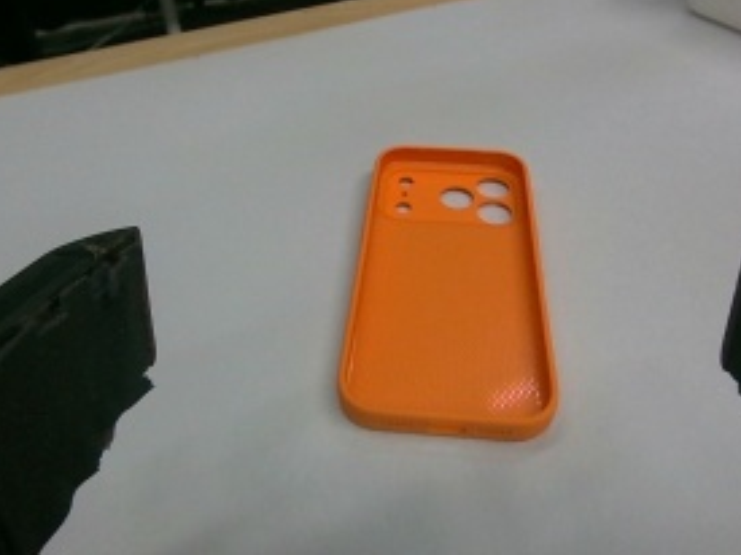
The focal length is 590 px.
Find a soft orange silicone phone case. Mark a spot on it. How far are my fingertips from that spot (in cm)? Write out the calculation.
Where the fingertips would meet: at (432, 271), depth ≈ 11.4 cm
Soft orange silicone phone case: at (448, 373), depth ≈ 21.1 cm
Ahead = object depth − fingertip depth = 21.1 − 11.4 = 9.7 cm
Right of the fingertips ≈ 1.4 cm
Down from the fingertips ≈ 4.3 cm
Total distance = √(ahead² + right² + down²) = √(9.7² + 1.4² + 4.3²) = 10.7 cm
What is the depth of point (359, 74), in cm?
39.2
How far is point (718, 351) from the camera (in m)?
0.220
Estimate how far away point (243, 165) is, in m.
0.310
